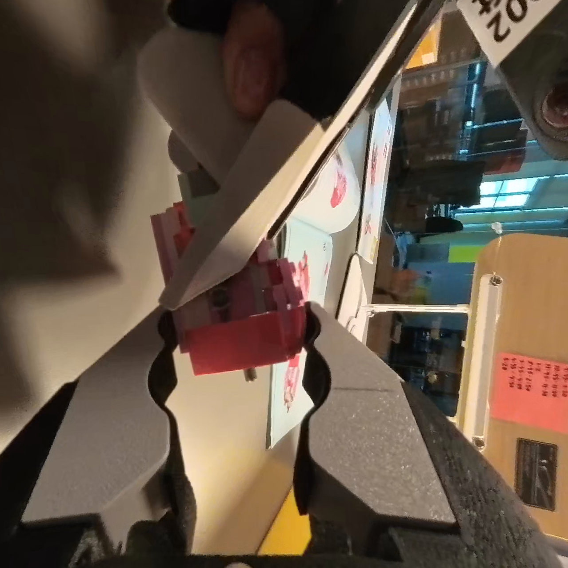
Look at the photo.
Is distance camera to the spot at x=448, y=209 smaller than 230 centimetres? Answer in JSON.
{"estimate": false}

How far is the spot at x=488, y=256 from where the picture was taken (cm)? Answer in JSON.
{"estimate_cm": 49.2}

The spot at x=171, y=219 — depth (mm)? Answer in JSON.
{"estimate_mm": 119}

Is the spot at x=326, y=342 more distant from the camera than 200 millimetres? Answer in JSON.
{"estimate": false}

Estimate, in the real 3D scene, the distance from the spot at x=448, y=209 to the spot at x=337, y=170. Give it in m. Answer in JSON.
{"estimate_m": 5.515}

